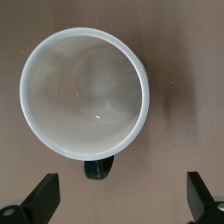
The range from the camera to the mug at (84, 93) is 24.2 cm.
The width of the mug at (84, 93) is 9.9 cm.
